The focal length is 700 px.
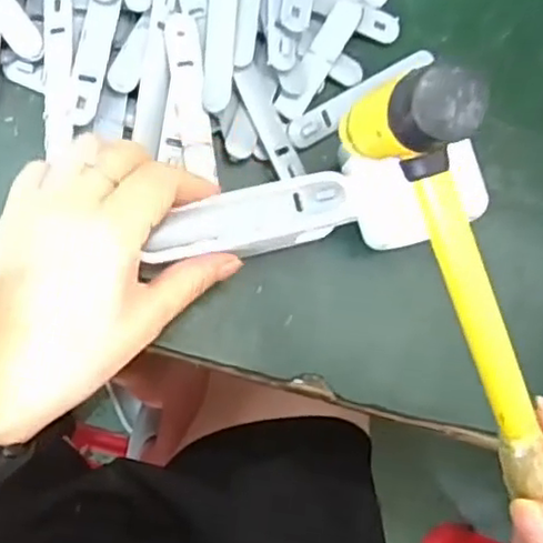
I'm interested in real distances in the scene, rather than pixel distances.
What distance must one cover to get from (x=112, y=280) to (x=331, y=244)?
0.128 meters

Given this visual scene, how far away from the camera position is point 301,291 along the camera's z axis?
0.353m

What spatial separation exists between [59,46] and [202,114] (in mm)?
75

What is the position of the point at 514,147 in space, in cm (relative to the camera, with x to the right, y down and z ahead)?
(12.9, -6.5, 40.2)

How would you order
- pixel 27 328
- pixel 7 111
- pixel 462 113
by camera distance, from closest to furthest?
1. pixel 462 113
2. pixel 27 328
3. pixel 7 111

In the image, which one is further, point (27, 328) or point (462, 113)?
point (27, 328)

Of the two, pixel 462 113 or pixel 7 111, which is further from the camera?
pixel 7 111

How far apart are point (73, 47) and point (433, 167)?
0.634ft

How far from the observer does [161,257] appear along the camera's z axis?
0.988 ft

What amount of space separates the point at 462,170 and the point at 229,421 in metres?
0.274

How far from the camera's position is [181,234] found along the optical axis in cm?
30.5

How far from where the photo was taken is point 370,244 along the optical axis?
0.353m

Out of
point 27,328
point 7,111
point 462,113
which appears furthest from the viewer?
point 7,111

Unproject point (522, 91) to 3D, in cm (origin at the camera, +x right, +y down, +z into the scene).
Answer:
(13.6, -9.7, 41.5)

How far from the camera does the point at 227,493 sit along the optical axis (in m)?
0.442

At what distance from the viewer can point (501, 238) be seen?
38.7cm

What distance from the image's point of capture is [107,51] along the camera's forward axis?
0.341 m

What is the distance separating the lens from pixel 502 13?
1.385ft

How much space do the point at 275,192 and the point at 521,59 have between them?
0.614 ft

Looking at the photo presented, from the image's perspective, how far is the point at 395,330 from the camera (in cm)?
35.8

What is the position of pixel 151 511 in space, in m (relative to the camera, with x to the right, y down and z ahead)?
(-0.079, 0.157, 0.443)

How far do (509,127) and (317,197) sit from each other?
14.5 centimetres
